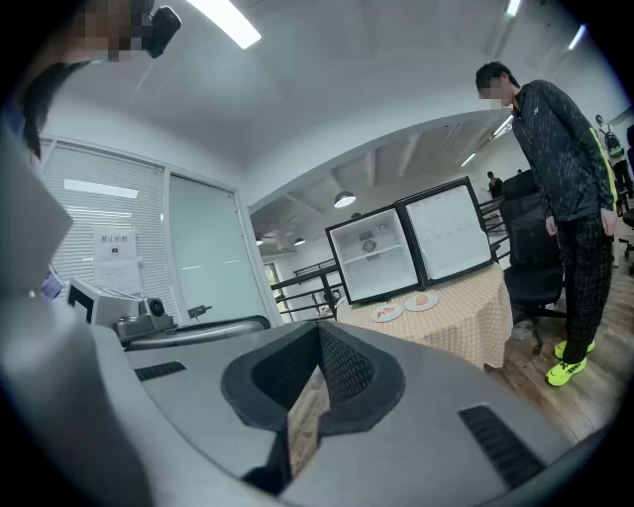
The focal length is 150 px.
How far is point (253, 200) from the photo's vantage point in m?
2.071

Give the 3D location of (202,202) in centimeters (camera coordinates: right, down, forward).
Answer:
(-136.0, -55.3, 148.0)

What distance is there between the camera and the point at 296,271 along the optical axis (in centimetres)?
505.3

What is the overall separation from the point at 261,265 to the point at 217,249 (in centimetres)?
60.3

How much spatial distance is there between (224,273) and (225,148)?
2027 millimetres

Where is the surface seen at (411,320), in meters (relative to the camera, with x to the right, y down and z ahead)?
(0.371, 0.281, 0.503)

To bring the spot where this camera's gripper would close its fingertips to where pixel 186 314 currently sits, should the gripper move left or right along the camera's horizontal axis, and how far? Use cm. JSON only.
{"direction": "left", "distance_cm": 114.8}

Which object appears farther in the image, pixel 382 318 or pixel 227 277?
pixel 227 277

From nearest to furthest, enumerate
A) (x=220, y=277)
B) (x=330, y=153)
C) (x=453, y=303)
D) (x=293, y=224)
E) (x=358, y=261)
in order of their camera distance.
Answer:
(x=453, y=303), (x=358, y=261), (x=220, y=277), (x=330, y=153), (x=293, y=224)

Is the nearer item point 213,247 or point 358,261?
point 358,261

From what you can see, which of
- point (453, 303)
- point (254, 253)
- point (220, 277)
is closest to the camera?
point (453, 303)

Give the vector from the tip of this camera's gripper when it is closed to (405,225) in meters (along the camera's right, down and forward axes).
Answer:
(0.449, -0.173, 0.579)

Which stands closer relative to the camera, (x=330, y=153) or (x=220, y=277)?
(x=220, y=277)

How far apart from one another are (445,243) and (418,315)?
383 mm

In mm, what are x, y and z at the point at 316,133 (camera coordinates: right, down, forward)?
(-15, -1577, 1742)

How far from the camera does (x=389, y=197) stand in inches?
183.20

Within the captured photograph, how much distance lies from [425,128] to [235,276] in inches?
117.23

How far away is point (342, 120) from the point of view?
1613mm

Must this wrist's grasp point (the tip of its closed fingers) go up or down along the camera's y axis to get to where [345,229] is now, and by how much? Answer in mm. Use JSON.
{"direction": "up", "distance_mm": 172}

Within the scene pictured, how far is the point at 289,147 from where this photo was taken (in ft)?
6.203

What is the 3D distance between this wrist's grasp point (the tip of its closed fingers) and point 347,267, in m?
0.869

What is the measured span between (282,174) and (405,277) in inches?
74.65

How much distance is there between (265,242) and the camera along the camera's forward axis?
4835mm

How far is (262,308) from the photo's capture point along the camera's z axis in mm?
1793

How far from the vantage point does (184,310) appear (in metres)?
1.011

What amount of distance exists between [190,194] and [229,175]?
727 mm

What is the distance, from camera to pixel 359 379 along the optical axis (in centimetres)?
6.0
